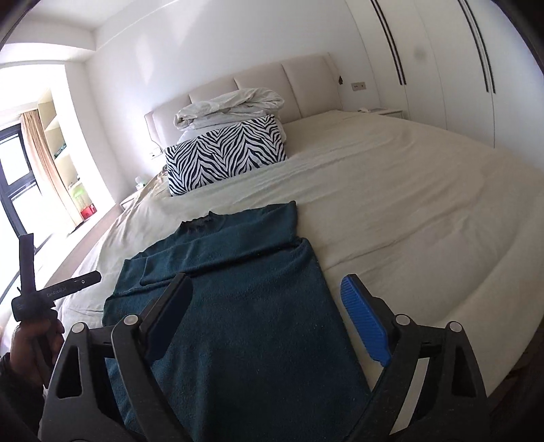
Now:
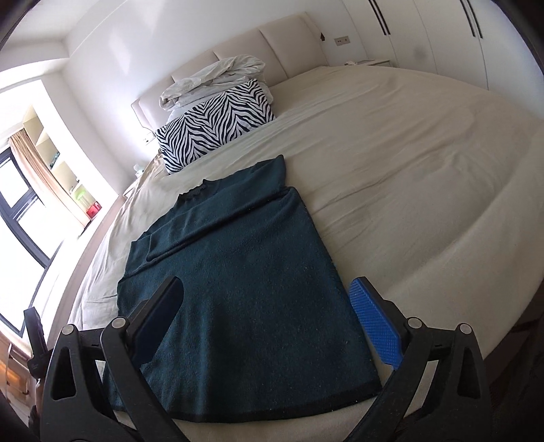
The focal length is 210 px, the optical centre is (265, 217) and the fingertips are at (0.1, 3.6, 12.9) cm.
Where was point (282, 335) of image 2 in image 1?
[285, 388]
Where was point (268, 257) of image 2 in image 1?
[276, 309]
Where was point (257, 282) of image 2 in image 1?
[263, 333]
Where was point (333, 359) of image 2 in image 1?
[339, 414]
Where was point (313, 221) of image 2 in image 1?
[325, 278]
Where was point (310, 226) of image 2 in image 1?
[322, 284]
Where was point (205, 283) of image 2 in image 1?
[205, 324]
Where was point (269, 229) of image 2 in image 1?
[278, 280]
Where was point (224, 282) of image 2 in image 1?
[226, 326]
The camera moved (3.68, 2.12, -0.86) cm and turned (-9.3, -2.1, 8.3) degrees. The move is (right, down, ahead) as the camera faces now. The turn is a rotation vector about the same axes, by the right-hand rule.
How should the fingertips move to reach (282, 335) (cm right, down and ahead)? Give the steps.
Match in image 1: (285, 388)
Lens distortion: too large to triangulate
Depth by eye ≈ 20.6 cm
Right of the camera ≈ 1.8 cm
Down from the camera ≈ 13.1 cm
Offset = (right, down, depth) − fingertips = (1.8, 13.1, 20.6) − (0.1, 3.6, 12.9) = (1.7, 9.5, 7.7) cm
Is that point where the fingertips would close? no
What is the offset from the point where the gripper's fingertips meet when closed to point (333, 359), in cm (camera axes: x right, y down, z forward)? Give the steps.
Match in image 1: (339, 414)
Lens distortion: too large to triangulate
Depth by eye ≈ 16.1 cm
Right of the camera ≈ 6.6 cm
Down from the camera ≈ 13.8 cm
Offset = (right, down, depth) − fingertips = (6.6, 13.8, 16.1) − (0.1, 3.6, 12.9) = (6.5, 10.2, 3.2) cm
Is that point where the fingertips would close? no
